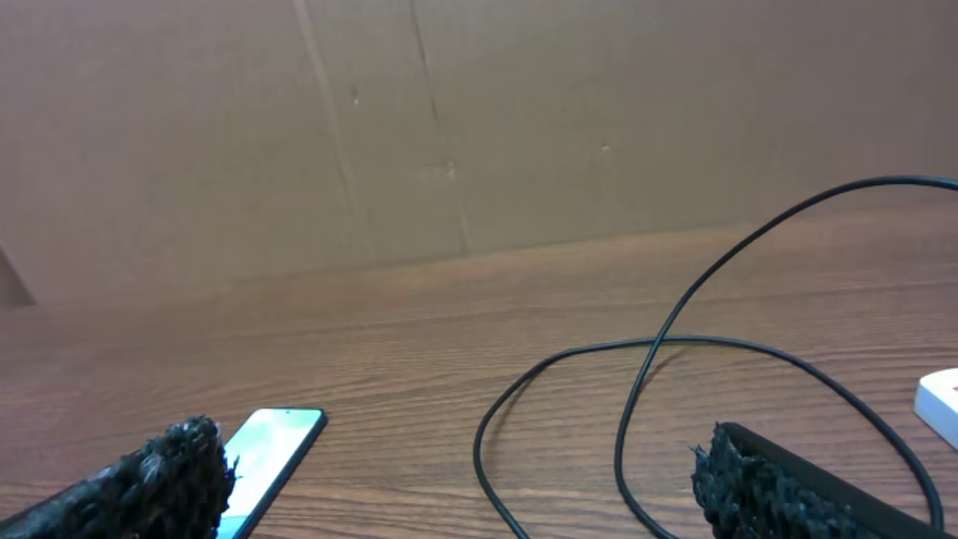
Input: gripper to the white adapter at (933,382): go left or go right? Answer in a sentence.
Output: With respect to the fingers, the white adapter at (933,382) is located on the right.
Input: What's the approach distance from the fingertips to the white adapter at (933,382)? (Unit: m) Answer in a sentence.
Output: Ignoring sideways offset, the white adapter at (933,382) is ahead of the fingertips along the gripper's axis by 0.161 m.
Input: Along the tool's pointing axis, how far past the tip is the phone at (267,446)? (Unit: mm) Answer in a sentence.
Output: The fingertips would draw even with the phone at (267,446) after a forward move of 222 mm.
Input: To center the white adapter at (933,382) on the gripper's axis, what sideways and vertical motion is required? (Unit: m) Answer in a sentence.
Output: To line the gripper up with the white adapter at (933,382) in its own frame, it should move 0.270 m to the right and 0.109 m down.
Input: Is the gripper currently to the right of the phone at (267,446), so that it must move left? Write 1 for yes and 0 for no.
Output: 1
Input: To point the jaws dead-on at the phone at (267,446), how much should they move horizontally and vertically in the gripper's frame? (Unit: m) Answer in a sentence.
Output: The in-plane displacement from the gripper axis to the phone at (267,446) amounts to 0.169 m to the left and 0.222 m down.
